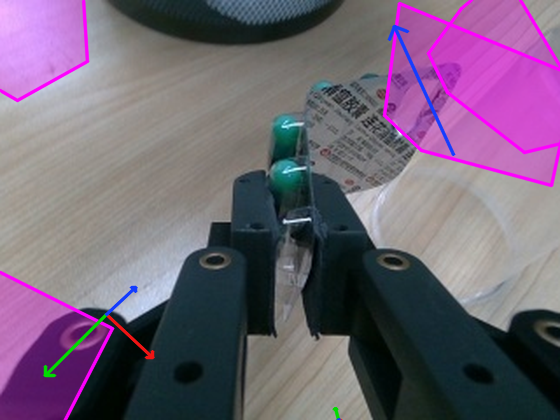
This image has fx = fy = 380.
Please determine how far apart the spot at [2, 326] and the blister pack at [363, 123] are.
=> Looks like 152mm.
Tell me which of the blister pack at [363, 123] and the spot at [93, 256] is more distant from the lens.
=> I'd go with the spot at [93, 256].
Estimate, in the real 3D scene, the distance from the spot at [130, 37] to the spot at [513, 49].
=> That's roughly 254mm.
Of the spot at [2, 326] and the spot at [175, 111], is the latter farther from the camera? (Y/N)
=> Y
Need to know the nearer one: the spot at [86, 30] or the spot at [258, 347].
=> The spot at [258, 347], by the look of it.
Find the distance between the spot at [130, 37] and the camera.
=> Around 223mm.
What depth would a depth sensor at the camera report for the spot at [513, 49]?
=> It's roughly 268mm from the lens.
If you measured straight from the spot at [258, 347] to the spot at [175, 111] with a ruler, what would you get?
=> I'd say 128mm.
